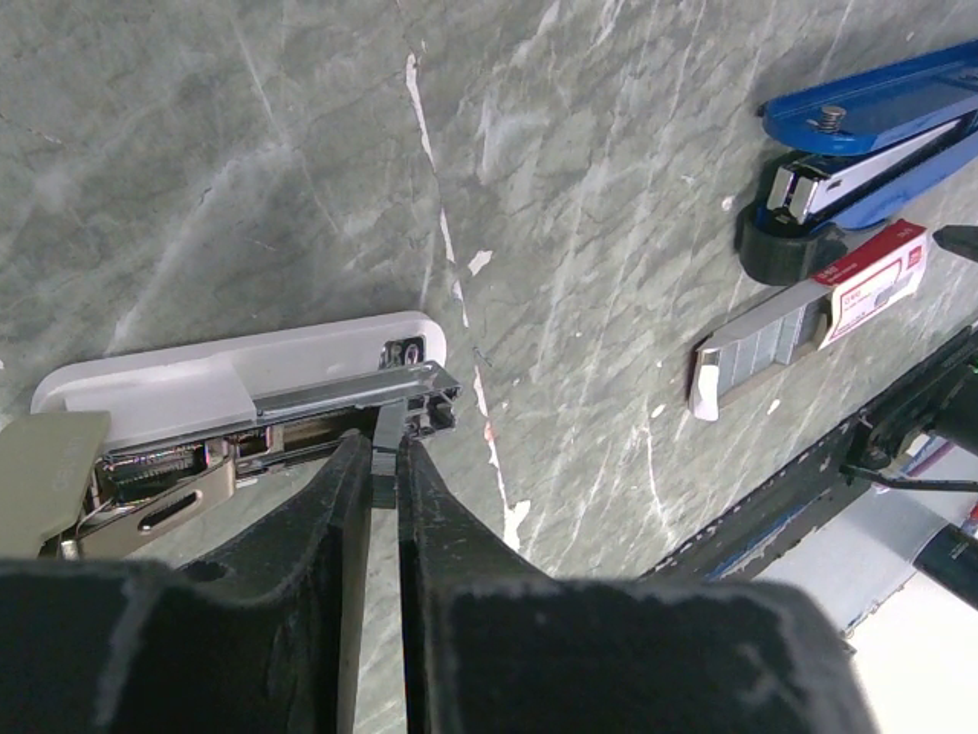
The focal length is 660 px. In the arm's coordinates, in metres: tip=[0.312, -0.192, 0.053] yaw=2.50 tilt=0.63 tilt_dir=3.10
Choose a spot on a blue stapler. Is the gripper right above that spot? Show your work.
Blue stapler: pixel (879, 130)
Spot straight below the gripper: (354, 413)
Offset right in the image ≈ 0.180 m
Offset up in the image ≈ 0.051 m
Image right, in the arm's axes = (cos(yaw), sin(yaw)) = (cos(2.50), sin(2.50)) = (-0.801, 0.598)
Image up, in the arm's axes = (-sin(yaw), cos(yaw)) = (-0.598, -0.801)
Move = offset right × image right + offset up × image up = 0.180 × (-0.801, 0.598) + 0.051 × (-0.598, -0.801) = (-0.175, 0.067) m
New position = tip + move = (0.312, -0.192) + (-0.175, 0.067) = (0.137, -0.125) m
Distance to move = √((-0.175)² + 0.067²) = 0.187 m
Lined up (within 0.02 m)? 0.187 ≥ 0.02, so no
